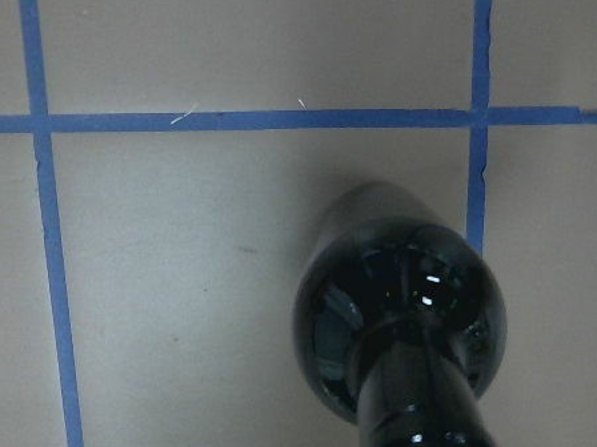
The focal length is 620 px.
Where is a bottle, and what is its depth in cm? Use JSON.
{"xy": [400, 314], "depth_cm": 18.1}
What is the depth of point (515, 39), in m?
0.329
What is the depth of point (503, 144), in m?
0.341
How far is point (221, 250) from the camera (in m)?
0.355
